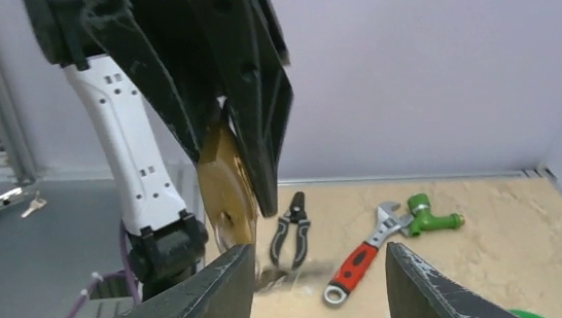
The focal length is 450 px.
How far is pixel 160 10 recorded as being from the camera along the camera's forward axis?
201 mm

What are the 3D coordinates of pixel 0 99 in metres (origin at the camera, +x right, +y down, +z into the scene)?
(-0.421, -0.089, 0.718)

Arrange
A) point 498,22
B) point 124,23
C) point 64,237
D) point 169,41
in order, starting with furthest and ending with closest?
point 498,22 → point 64,237 → point 169,41 → point 124,23

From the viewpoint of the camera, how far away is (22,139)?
76.6 cm

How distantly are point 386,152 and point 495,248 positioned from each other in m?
0.28

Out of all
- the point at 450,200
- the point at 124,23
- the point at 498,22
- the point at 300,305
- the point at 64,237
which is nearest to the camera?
the point at 124,23

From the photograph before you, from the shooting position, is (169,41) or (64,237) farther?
(64,237)

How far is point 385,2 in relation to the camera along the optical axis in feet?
2.37

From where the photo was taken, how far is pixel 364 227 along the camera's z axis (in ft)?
2.48

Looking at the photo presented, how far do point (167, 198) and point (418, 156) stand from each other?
573 mm

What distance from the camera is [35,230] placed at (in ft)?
2.34

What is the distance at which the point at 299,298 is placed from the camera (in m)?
0.64

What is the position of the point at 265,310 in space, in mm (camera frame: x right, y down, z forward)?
(-21, 211, 620)

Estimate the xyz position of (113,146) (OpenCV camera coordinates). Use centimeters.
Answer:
(-17.7, -1.3, 49.7)

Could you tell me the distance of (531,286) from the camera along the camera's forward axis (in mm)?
665

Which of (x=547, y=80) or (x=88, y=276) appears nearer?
(x=88, y=276)

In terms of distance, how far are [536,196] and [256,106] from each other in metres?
0.83

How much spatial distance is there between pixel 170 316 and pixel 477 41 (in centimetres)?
82.1

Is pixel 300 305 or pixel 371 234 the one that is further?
pixel 371 234

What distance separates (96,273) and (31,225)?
0.498 feet

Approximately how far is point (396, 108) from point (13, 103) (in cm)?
64.6

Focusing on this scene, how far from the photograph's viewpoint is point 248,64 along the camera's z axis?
0.681ft

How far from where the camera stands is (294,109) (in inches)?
32.49
